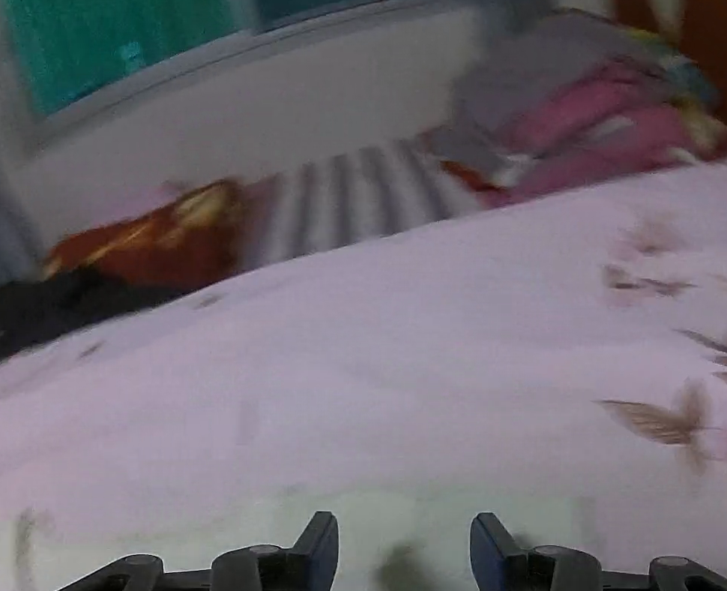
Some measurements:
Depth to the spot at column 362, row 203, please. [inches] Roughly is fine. 51 in.
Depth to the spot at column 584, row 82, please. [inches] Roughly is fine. 43 in.
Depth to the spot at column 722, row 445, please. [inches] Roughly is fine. 7 in.
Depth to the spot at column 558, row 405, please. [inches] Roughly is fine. 9 in.
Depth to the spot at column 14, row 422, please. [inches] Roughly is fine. 14 in.
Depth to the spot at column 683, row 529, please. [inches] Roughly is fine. 6 in.
